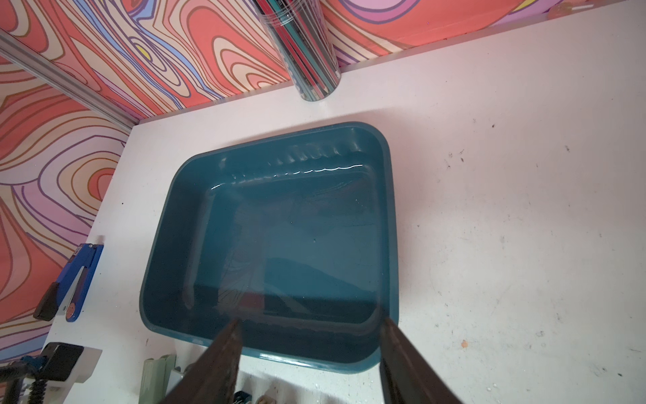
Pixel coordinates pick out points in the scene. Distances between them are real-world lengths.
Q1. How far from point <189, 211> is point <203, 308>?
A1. About 5.9 in.

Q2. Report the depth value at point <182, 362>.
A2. About 13.3 in.

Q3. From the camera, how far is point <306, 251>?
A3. About 12.6 in.

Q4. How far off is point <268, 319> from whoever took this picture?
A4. About 12.1 in.

